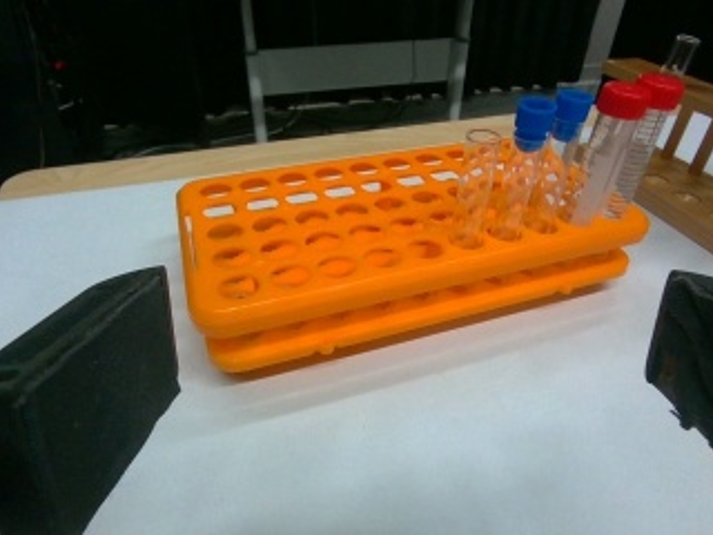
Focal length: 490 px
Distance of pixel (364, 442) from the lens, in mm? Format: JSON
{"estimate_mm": 206}

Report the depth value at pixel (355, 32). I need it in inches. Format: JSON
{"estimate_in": 78.3}

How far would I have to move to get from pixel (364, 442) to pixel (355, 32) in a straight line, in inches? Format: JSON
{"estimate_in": 81.3}

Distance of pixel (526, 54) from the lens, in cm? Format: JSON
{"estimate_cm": 236.0}

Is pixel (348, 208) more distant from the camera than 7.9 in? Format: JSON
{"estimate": true}

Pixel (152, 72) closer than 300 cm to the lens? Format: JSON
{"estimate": true}

